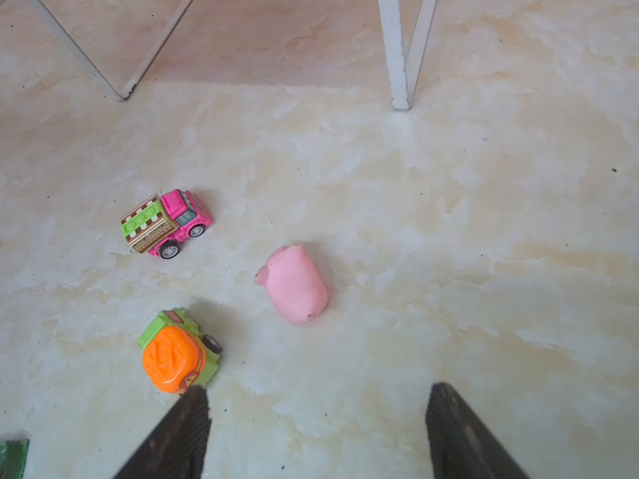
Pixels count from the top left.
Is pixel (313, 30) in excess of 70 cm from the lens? No
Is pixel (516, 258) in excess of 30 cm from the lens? No
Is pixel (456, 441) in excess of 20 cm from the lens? No
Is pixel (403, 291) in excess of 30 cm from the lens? No
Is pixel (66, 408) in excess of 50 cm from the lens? No
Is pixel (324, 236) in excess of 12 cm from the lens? Yes
